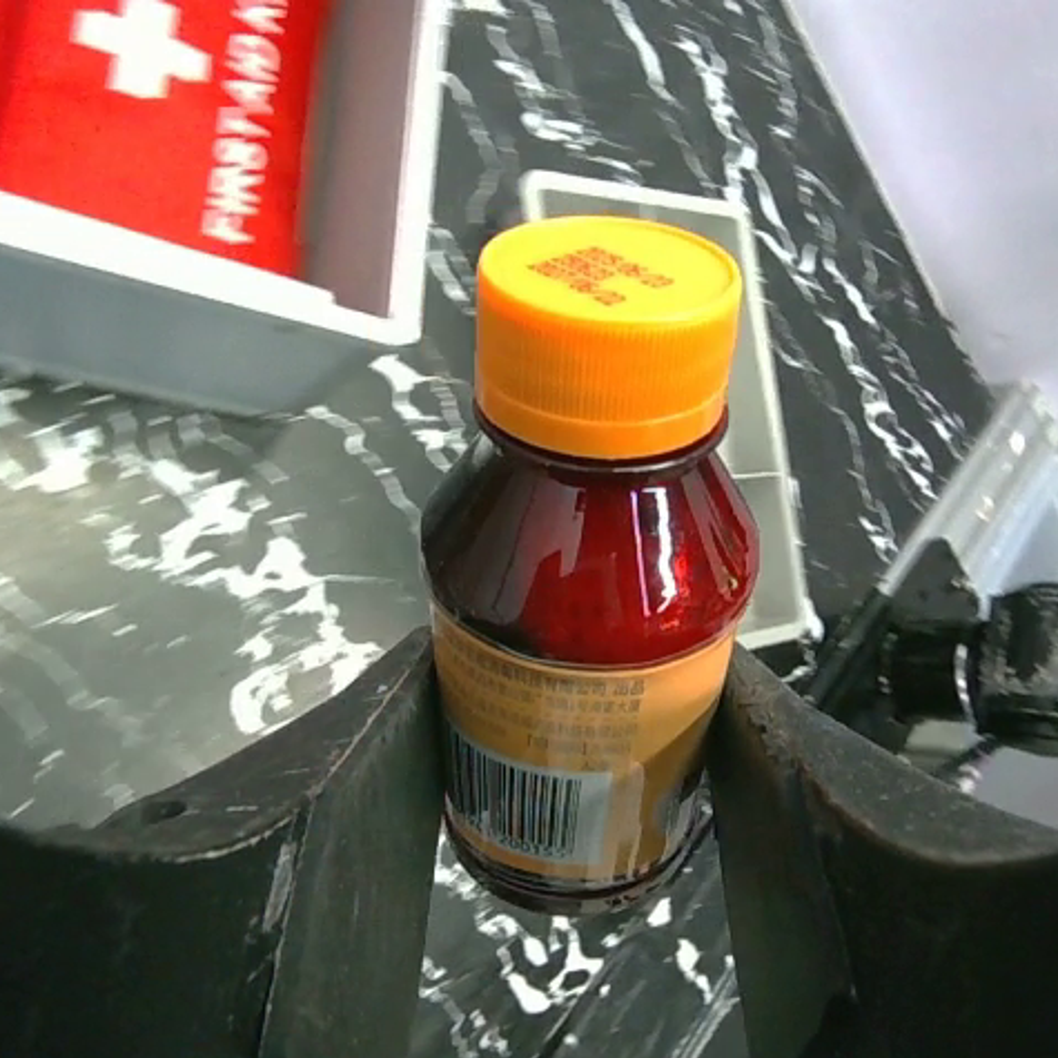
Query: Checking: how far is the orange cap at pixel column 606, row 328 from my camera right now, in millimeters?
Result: Approximately 83 mm.
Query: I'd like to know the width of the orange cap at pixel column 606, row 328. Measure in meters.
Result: The orange cap at pixel column 606, row 328: about 0.027 m.
